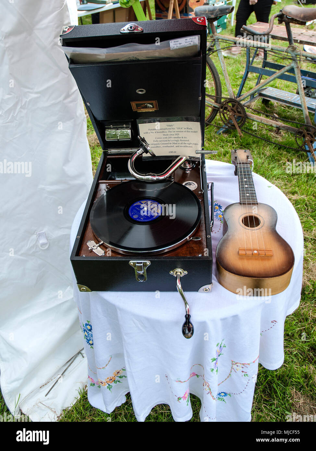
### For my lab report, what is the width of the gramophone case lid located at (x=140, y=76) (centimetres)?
29.3 centimetres

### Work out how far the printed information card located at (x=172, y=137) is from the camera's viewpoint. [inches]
39.5 inches

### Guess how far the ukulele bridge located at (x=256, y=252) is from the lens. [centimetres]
83.5 centimetres

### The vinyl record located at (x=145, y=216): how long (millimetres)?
250 millimetres

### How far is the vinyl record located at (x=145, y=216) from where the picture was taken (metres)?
0.899 metres

